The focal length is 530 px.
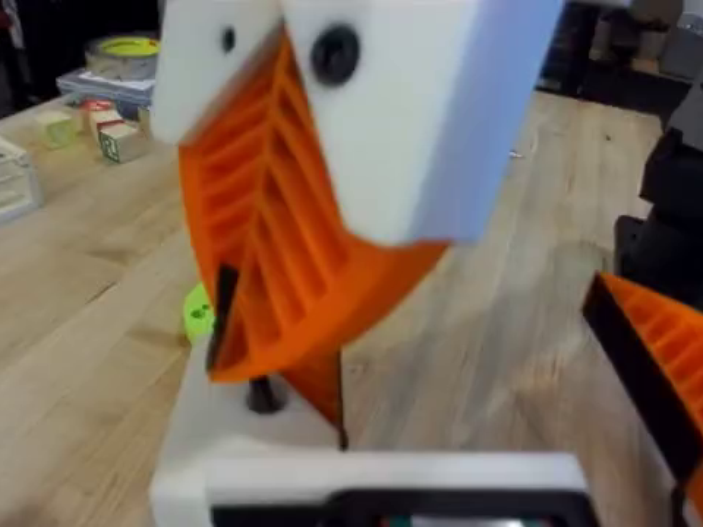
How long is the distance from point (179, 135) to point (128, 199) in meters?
0.398

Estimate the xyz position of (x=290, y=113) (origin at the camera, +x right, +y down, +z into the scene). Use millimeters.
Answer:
(-14, -35, 124)

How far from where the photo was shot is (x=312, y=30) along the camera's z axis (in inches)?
4.18

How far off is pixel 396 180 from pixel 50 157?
1.917 feet

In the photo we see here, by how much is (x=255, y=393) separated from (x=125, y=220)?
40.4 centimetres

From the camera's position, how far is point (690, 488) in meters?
0.139

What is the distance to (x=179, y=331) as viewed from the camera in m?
0.382

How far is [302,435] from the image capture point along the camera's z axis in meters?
0.116

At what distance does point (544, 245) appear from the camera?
1.722 feet

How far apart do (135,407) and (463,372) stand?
8.69 inches

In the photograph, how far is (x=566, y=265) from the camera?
50.1 centimetres

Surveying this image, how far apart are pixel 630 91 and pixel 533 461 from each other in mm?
1934

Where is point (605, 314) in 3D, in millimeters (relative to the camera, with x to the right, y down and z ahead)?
(73, 14, 154)

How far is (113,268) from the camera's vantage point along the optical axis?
16.97 inches

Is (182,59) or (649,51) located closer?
(182,59)

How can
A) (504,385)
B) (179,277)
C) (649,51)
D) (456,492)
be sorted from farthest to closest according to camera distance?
(649,51) > (179,277) > (504,385) > (456,492)

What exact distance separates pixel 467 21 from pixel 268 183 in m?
0.060

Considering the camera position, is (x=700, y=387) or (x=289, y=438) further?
(x=700, y=387)

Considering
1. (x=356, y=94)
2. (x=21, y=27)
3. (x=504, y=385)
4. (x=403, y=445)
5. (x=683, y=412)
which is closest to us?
(x=356, y=94)

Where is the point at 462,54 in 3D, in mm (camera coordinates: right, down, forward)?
(18, -35, 90)

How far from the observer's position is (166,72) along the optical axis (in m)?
0.154

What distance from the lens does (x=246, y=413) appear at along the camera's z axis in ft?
0.394

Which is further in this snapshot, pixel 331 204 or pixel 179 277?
pixel 179 277
